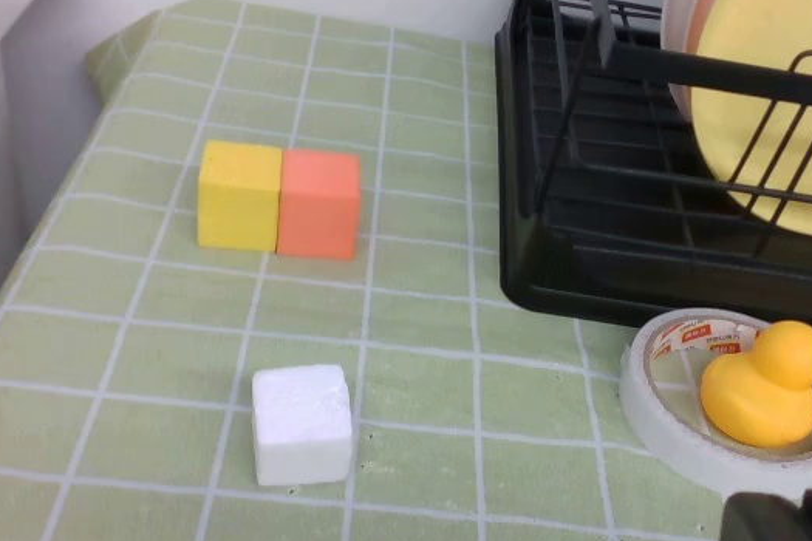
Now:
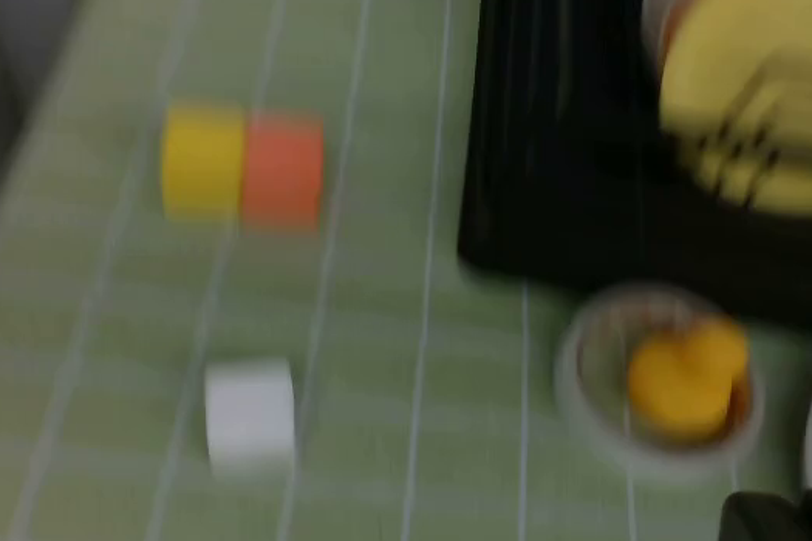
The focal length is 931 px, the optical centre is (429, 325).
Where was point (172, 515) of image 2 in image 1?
[217, 524]
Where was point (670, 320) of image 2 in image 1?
[735, 339]
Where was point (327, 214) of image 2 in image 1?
[366, 249]
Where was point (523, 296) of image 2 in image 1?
[577, 321]
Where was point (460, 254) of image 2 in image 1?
[507, 282]
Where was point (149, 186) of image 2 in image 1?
[182, 223]
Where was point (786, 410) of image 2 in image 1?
out of view
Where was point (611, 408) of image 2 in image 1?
[688, 422]
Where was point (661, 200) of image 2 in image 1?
[708, 227]
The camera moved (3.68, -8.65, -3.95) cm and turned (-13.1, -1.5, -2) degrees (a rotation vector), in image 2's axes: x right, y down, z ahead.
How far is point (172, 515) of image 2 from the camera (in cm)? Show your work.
Same point in image 1: (217, 524)
Lens distortion: small
Corrected for the turn = (217, 524) rotated by (13.1, 1.5, 2) degrees = (244, 301)
Parallax in y = 301 - 515 = -214 px
Pixels from centre = 301 - 325 = -24 px
Depth = (focal length * move down - pixels from centre * move ahead) / parallax = (931 * (-8.65) - (-24) * (-3.95)) / (-214) = (-8053.15 - 94.8) / (-214) = -8147.95 / (-214) = 38.1 cm
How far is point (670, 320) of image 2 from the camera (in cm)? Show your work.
Same point in image 1: (735, 339)
Lens distortion: small
Corrected for the turn = (735, 339) rotated by (13.1, 1.5, 2) degrees = (772, 134)
Parallax in y = 134 - 320 = -186 px
Pixels from centre = 134 - 325 = -191 px
Depth = (focal length * move down - pixels from centre * move ahead) / parallax = (931 * (-8.65) - (-191) * (-3.95)) / (-186) = (-8053.15 - 754.45) / (-186) = -8807.6 / (-186) = 47.4 cm
